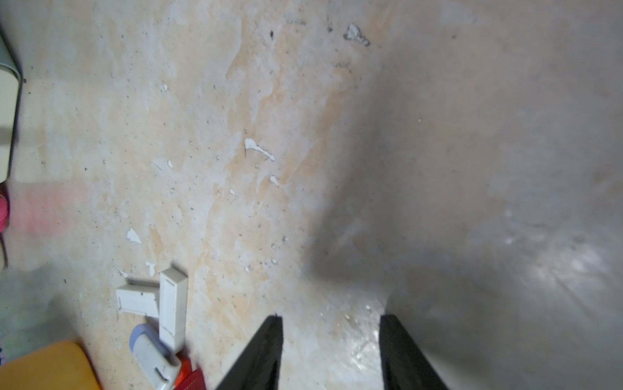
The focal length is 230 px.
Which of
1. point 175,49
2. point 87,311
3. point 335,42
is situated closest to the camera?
point 335,42

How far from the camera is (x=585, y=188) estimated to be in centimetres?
6.2

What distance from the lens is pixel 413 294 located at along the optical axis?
88mm

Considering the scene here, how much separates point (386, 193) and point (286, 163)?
4.7 centimetres

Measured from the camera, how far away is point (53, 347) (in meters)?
0.262

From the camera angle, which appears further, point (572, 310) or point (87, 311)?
point (87, 311)

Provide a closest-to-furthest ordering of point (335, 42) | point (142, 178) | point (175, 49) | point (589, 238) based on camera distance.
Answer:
point (589, 238), point (335, 42), point (175, 49), point (142, 178)

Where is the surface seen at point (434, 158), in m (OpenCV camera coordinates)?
(0.042, -0.012, 0.079)

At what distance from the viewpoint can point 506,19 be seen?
6.6cm

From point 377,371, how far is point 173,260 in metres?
0.143

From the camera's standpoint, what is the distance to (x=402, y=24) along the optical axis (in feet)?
0.260

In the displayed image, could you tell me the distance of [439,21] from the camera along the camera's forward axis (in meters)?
0.074

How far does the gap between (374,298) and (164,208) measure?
0.145m

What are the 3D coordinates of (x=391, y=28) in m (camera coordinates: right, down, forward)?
(0.028, -0.054, 0.081)

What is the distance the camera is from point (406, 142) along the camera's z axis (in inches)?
3.27

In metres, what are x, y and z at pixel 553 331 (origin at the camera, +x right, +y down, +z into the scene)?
(0.074, 0.039, 0.069)

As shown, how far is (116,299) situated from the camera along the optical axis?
8.51 inches

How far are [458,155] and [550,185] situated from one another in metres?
0.025

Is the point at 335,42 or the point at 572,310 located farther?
the point at 335,42

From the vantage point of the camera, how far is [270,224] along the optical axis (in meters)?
0.118

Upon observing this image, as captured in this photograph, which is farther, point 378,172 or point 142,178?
point 142,178

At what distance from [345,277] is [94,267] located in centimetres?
26.0

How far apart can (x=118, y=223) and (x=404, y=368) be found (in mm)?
228
